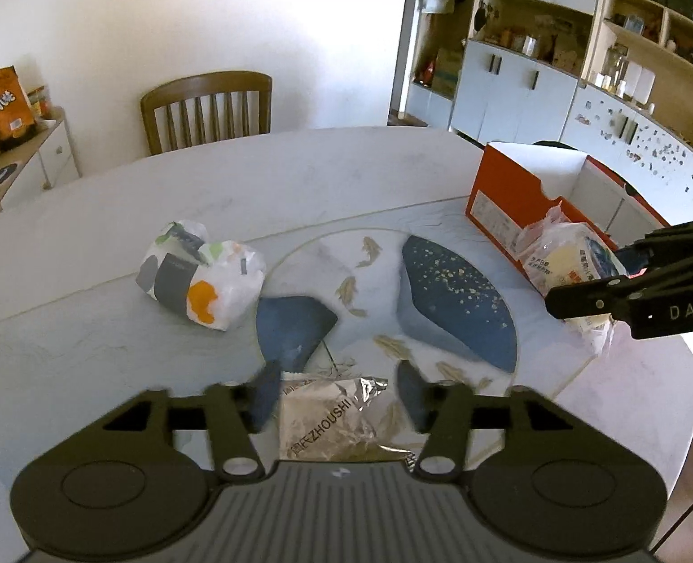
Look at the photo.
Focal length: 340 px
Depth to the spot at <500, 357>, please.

26.2 cm

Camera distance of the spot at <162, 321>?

25.4 cm

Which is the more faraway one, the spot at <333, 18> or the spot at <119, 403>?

the spot at <333, 18>

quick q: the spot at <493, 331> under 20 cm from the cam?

nope

